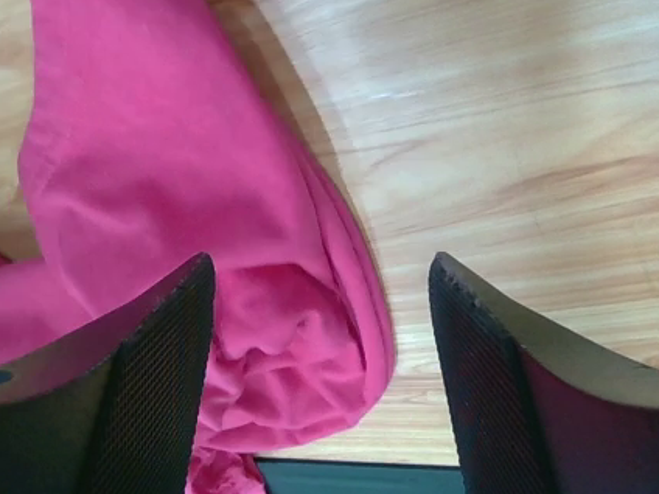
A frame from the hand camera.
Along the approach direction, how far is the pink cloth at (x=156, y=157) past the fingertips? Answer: 0.069 meters
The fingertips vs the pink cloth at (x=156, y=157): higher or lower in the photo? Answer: Lower
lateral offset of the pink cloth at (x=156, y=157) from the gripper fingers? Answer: Left by 0.061 meters
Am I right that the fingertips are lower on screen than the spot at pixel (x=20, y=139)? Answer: Yes
